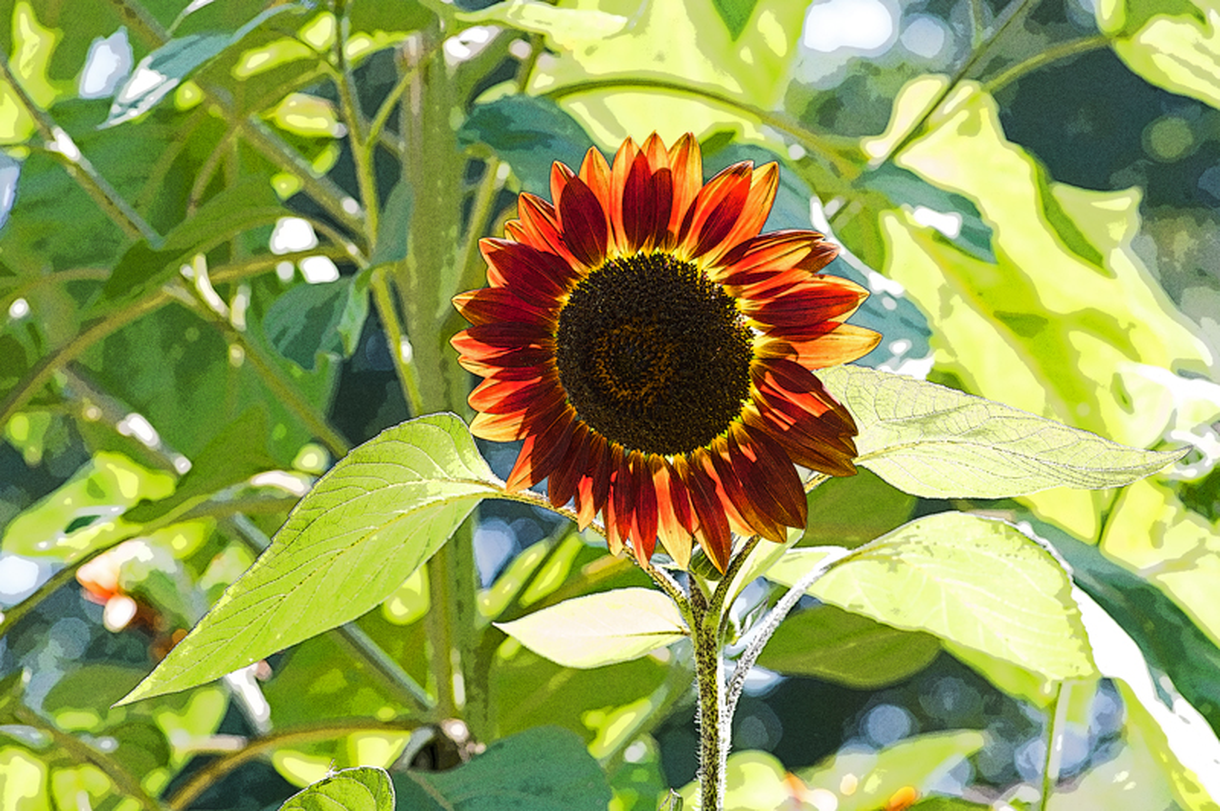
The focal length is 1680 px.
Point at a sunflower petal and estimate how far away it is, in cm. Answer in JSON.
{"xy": [685, 179], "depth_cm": 53.2}
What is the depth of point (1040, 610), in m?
0.558
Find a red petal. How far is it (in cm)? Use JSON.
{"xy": [807, 304], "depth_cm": 51.2}
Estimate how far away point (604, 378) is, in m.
0.544
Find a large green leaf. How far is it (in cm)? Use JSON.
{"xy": [337, 549], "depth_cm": 52.1}
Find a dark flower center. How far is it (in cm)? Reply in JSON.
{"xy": [653, 354], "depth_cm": 53.9}
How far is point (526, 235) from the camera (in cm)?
53.8
